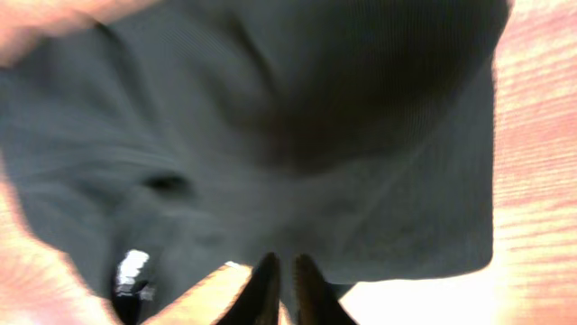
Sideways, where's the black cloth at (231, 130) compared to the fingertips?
Left 2.8 centimeters.
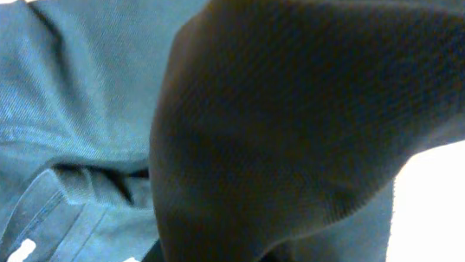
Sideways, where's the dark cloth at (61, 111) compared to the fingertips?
Left 7.3 centimeters.
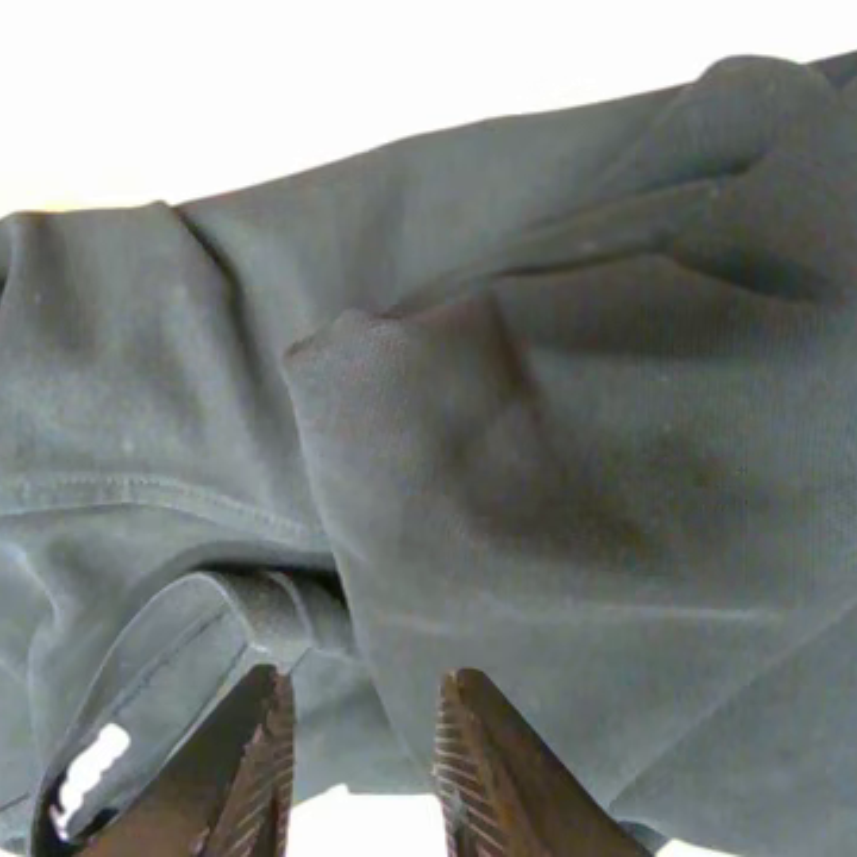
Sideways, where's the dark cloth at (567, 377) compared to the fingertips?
Right 3.8 centimeters.
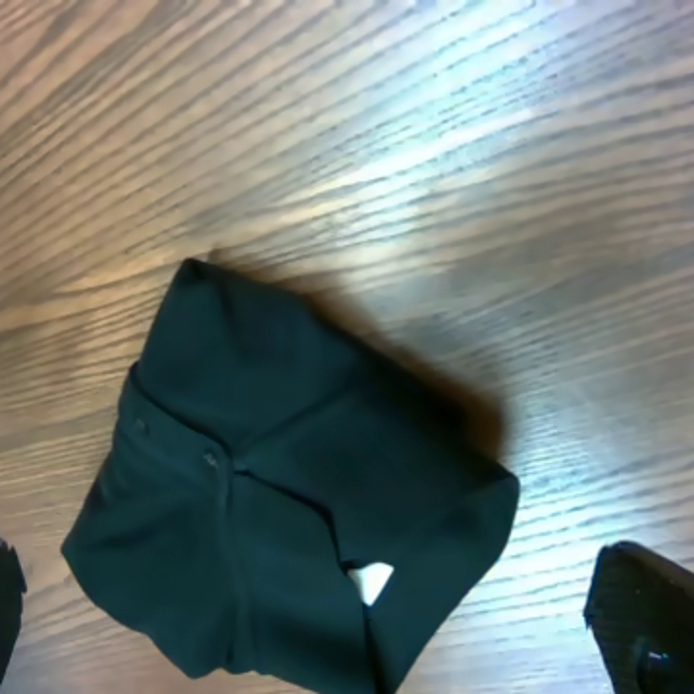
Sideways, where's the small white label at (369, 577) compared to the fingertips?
Right 2.9 centimeters.
